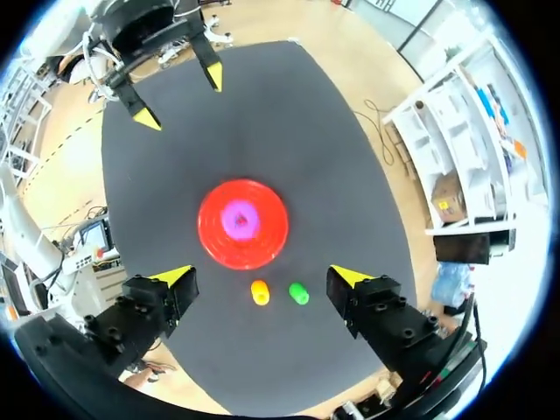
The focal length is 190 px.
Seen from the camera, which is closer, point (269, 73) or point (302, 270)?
point (302, 270)

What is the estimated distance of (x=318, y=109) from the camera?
408 millimetres

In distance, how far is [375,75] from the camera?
1400 millimetres

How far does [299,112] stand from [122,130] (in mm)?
459

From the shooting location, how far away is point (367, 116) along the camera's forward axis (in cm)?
128.8

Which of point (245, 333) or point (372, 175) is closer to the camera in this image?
point (245, 333)

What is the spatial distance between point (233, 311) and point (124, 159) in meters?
0.426

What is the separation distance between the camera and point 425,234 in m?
1.216

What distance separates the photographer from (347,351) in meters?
0.344

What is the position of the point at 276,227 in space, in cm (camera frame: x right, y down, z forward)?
(1.3, 4.3, 34.0)

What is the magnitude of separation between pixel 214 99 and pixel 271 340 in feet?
1.879

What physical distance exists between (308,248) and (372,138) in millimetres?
1329

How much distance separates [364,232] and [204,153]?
395 millimetres

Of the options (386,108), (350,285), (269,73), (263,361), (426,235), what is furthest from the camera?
(386,108)

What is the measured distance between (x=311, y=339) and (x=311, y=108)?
0.556 m

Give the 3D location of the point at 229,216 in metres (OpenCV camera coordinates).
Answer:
(-0.053, 0.016, 0.244)

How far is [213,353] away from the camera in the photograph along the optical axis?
0.308 meters

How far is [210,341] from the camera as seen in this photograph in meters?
0.312

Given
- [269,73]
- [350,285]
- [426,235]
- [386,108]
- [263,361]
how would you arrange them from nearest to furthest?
[350,285], [263,361], [269,73], [426,235], [386,108]

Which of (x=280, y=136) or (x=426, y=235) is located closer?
(x=280, y=136)

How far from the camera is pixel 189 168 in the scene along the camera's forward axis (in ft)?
1.159

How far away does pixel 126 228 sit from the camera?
319 mm

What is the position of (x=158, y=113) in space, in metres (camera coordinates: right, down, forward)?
(-0.272, -0.225, 0.357)
